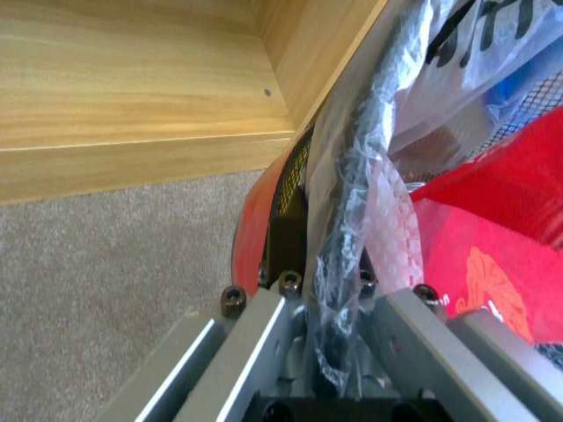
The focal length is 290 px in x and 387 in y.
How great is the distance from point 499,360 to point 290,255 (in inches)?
2.40

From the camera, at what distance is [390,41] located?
0.10 m

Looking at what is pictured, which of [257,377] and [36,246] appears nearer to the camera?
[257,377]

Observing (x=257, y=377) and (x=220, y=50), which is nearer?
(x=257, y=377)

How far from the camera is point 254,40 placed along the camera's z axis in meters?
0.56

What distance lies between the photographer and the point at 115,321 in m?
0.36

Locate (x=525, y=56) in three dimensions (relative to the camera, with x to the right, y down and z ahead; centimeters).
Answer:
(12.4, -5.8, 14.3)

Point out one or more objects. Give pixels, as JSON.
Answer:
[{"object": "crinkly clear liner", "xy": [376, 117]}]

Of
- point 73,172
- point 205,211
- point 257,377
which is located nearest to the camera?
point 257,377

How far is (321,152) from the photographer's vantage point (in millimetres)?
101

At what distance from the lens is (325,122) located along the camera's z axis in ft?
0.35

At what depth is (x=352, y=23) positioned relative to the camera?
406mm

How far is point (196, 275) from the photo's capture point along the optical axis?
0.43 metres

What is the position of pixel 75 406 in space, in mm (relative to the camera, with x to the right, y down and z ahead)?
(-230, 166, 319)

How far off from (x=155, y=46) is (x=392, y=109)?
439 millimetres

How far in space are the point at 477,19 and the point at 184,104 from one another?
0.38 m

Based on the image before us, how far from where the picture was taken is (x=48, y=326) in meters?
0.33

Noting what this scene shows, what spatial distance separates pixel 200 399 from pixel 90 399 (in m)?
0.36
